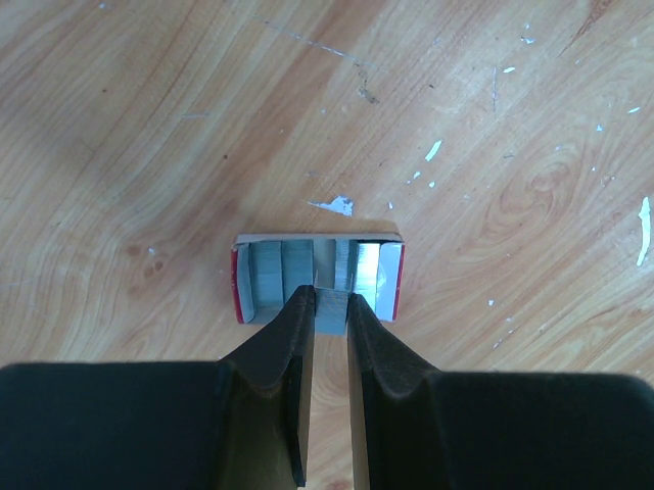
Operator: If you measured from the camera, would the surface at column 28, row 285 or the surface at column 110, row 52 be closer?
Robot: Looks like the surface at column 110, row 52.
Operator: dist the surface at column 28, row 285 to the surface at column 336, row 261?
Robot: About 12.8 centimeters apart.
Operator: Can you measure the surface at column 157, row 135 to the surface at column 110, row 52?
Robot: My estimate is 2.9 centimeters.
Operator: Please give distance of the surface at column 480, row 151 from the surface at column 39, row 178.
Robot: Just about 16.7 centimeters.
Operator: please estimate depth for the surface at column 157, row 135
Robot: The camera is 14.3 centimeters from the surface at column 157, row 135.
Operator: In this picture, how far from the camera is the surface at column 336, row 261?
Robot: 16.2 centimeters, roughly.
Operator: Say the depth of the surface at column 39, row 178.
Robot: Estimated at 14.6 centimeters.
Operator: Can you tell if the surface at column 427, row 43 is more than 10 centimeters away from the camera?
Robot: yes
